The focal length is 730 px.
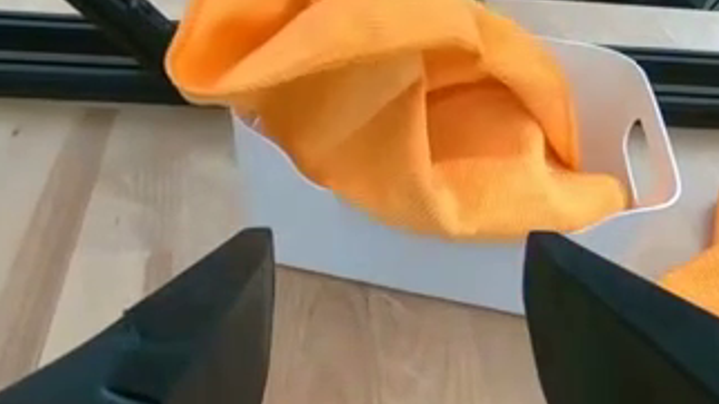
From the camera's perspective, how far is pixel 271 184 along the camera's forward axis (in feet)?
1.041

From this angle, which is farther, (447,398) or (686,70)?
(686,70)

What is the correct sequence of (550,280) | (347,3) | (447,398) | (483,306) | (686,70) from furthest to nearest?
(686,70) > (483,306) > (447,398) > (347,3) > (550,280)

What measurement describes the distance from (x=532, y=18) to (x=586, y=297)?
0.530 m

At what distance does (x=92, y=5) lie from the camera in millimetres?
391

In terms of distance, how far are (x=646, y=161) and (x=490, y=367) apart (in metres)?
0.146

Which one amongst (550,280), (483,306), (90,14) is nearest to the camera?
(550,280)

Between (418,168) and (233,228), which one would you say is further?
(233,228)

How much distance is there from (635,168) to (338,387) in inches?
7.96

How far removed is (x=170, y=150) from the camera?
408 mm

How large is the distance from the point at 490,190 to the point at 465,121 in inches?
1.49

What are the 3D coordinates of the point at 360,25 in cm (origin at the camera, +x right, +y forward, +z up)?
(0.0, 26.2, 6.5)

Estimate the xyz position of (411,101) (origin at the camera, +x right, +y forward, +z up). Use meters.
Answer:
(0.020, 0.279, 0.039)

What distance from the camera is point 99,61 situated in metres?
0.435

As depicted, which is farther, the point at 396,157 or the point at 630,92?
the point at 630,92

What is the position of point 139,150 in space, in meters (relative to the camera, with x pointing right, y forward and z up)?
(-0.124, 0.405, 0.029)

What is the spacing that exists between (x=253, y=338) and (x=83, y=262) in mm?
276

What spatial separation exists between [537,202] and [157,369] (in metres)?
0.263

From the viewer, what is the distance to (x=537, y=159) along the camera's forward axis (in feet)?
1.078

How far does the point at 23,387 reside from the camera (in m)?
0.061

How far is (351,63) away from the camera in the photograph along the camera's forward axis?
265 mm

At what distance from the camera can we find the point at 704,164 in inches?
18.08

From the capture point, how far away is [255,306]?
0.291 feet
